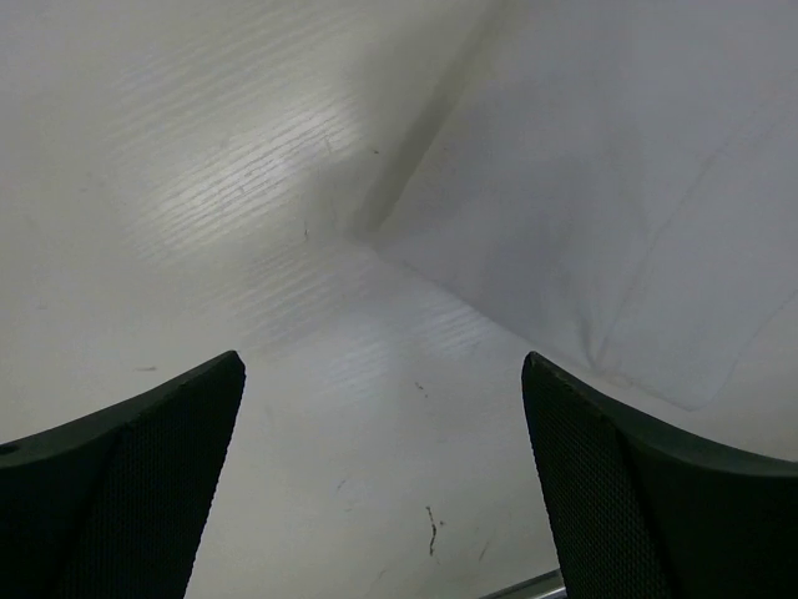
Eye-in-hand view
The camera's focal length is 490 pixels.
the white fabric at <602, 194> L-R distance from jaws (mm): 103 to the right
fingertips to the white fabric at <602, 194> along approach axis (mm): 109
